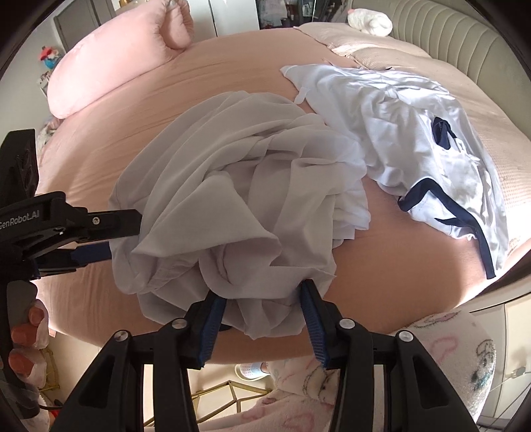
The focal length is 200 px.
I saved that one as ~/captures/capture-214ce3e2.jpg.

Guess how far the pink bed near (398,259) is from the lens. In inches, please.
6.4 in
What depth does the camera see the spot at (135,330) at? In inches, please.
6.1 in
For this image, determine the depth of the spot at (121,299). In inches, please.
6.6 in
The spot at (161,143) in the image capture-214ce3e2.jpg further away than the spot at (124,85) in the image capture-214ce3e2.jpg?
no
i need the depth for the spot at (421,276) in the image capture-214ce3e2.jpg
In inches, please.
5.9 in
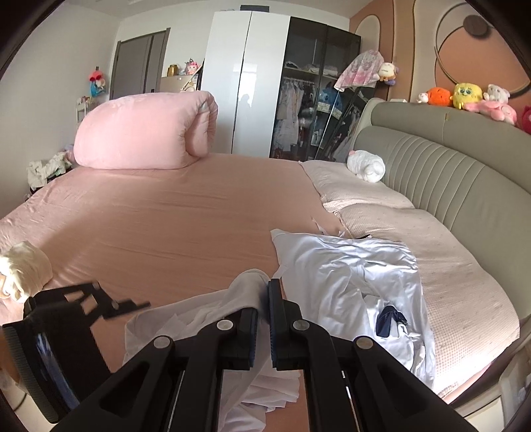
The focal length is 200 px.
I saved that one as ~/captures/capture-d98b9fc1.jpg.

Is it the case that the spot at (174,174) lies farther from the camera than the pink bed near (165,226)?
yes
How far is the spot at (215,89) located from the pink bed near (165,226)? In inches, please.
69.3 in
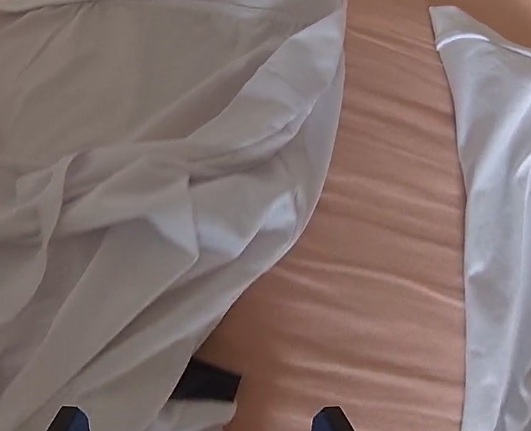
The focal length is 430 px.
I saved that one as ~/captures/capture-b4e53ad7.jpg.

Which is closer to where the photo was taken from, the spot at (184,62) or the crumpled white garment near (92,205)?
the crumpled white garment near (92,205)
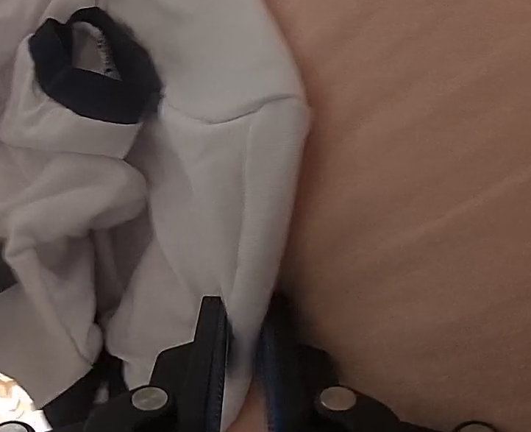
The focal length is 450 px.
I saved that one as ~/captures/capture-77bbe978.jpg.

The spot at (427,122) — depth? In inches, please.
3.7 in
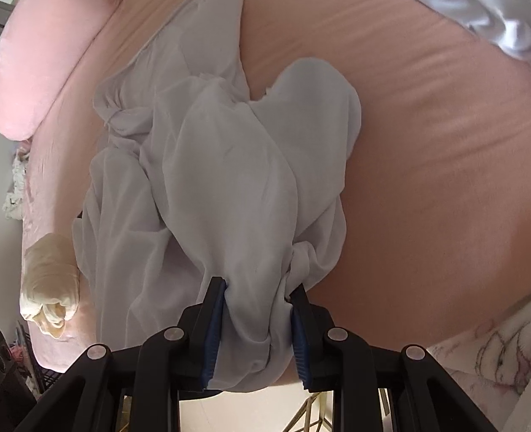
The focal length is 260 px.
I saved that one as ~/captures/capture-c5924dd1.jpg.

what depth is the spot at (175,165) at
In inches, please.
6.5 in
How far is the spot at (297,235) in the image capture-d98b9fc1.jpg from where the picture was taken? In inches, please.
19.6 in
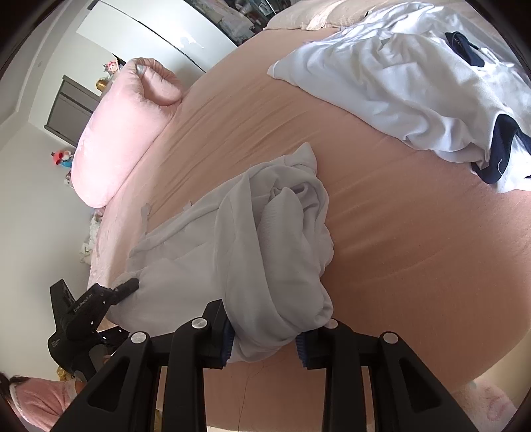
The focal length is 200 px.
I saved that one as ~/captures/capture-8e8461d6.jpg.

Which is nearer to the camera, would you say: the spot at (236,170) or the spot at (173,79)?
the spot at (236,170)
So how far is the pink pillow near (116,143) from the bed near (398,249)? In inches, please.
39.6 in
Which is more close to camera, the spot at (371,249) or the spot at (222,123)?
the spot at (371,249)
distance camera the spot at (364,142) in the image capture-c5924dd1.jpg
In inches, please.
6.1 in
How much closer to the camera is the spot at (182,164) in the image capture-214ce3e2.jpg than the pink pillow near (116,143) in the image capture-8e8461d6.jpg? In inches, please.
21.4 in
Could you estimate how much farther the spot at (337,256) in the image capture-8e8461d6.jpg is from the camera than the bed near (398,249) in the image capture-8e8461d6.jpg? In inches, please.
0.9 in
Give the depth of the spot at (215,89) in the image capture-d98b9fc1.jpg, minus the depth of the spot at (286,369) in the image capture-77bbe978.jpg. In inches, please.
59.2 in
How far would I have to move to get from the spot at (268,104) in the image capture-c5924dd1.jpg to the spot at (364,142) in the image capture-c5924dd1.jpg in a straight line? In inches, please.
2.5 in
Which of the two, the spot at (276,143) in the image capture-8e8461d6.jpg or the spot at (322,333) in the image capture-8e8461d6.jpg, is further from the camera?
the spot at (276,143) in the image capture-8e8461d6.jpg
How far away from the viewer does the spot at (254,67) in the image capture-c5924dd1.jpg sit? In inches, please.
8.1 in
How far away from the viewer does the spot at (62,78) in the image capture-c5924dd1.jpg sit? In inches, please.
25.3 in
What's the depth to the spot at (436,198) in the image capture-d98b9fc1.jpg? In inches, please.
23.1 in
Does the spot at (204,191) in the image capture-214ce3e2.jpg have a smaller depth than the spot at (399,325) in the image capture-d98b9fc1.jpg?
yes
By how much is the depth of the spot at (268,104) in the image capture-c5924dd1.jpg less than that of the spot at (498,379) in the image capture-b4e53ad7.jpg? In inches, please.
2.4 in
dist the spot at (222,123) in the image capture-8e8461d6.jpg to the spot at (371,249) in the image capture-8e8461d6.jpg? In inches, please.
13.1 in
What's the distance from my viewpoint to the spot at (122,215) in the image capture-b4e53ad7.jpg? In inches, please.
7.5 in
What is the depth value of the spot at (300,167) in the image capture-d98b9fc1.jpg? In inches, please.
48.4 in
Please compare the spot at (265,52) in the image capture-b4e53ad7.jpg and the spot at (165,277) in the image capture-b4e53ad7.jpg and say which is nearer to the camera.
the spot at (165,277) in the image capture-b4e53ad7.jpg
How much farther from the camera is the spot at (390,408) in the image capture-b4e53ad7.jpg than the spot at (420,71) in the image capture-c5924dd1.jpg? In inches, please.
3.1 in
